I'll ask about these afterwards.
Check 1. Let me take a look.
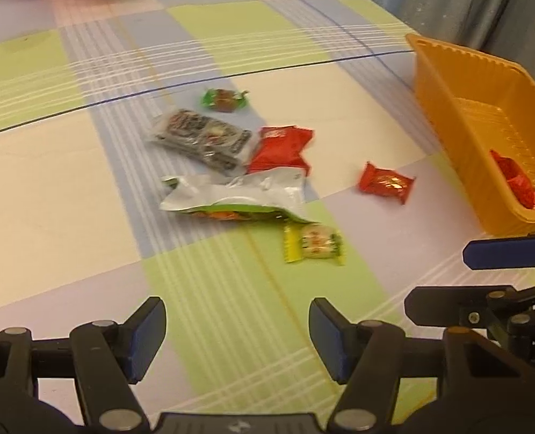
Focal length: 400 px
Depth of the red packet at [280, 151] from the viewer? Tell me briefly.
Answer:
Looks like 0.317 m.
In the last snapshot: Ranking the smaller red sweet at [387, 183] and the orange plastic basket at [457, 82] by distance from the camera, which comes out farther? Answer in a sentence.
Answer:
It would be the orange plastic basket.
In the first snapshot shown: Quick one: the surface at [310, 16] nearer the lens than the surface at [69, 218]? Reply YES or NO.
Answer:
NO
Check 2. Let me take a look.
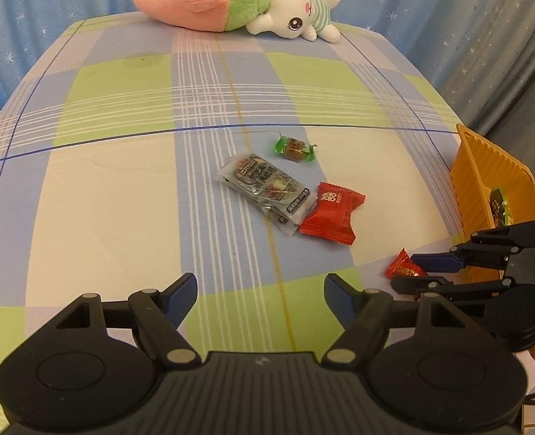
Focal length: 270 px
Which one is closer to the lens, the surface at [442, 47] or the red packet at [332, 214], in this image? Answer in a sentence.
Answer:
The red packet at [332, 214] is the nearer one.
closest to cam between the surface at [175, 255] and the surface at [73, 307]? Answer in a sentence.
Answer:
Pretty sure it's the surface at [73, 307].
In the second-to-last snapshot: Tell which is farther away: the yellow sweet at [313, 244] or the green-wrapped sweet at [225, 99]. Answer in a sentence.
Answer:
The green-wrapped sweet sits farther back.
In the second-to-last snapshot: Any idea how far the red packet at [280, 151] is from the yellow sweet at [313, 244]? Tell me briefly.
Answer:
0.081 m
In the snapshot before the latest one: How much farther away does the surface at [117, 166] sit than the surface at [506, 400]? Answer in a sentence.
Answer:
That's about 0.242 m.
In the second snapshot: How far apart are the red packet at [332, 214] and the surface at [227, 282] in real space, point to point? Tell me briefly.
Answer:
Best guess: 0.103 m.
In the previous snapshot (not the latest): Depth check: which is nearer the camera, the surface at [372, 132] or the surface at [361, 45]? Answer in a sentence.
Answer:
The surface at [372, 132] is closest.
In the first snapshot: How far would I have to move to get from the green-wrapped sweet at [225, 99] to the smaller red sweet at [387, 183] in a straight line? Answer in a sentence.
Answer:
The distance is about 0.163 m.
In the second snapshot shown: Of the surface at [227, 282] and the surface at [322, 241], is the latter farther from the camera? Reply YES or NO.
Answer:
YES
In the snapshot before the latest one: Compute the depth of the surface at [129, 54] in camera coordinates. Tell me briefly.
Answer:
Depth: 0.395 m.
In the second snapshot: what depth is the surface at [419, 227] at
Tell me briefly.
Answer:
Close to 0.271 m.
